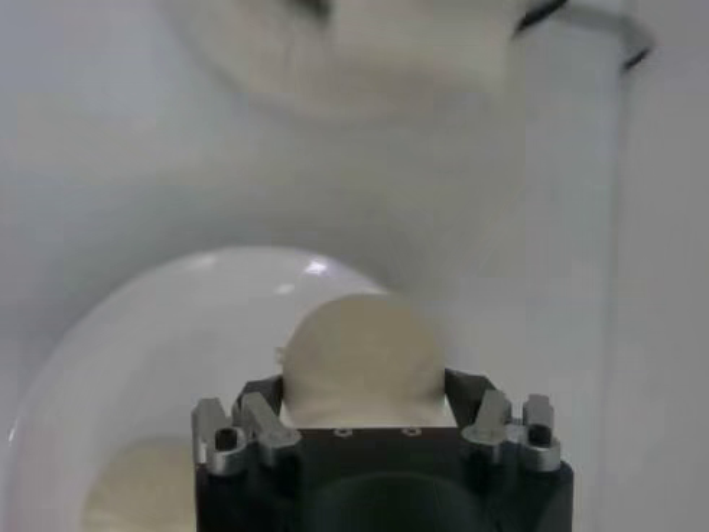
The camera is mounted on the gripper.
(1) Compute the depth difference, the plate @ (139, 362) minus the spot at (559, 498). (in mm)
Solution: 170
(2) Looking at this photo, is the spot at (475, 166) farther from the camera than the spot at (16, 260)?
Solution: yes
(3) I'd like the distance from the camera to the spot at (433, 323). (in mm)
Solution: 384
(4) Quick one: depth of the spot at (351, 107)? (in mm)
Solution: 368
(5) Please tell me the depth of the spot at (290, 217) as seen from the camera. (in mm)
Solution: 352
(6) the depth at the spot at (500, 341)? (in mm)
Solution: 403
